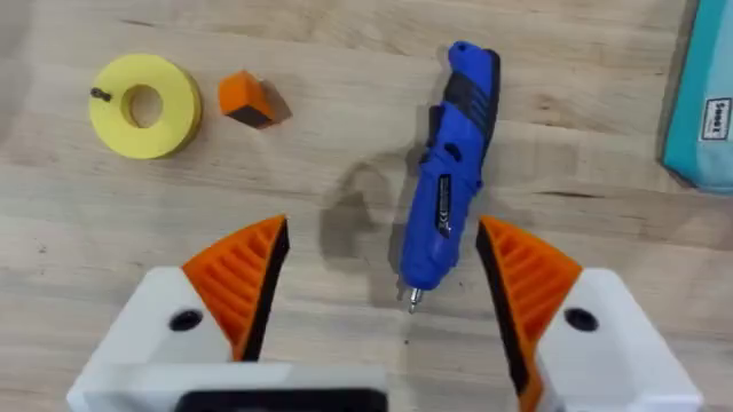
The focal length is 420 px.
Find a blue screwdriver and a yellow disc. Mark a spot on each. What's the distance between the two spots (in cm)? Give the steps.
Blue screwdriver: at (464, 115), depth ≈ 33.4 cm
Yellow disc: at (135, 70), depth ≈ 35.1 cm
Offset across the image ≈ 27.5 cm
Depth offset = 35.1 − 33.4 = 1.7 cm
Straight-line distance = √(offset across the image² + depth offset²) = √(27.5² + 1.7²) = 27.6 cm
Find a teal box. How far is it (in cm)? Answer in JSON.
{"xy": [699, 147], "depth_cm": 33.9}
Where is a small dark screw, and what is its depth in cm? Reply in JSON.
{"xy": [97, 93], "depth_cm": 33.9}
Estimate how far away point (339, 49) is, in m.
0.367
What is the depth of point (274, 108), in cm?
36.9
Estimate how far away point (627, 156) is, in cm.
37.5
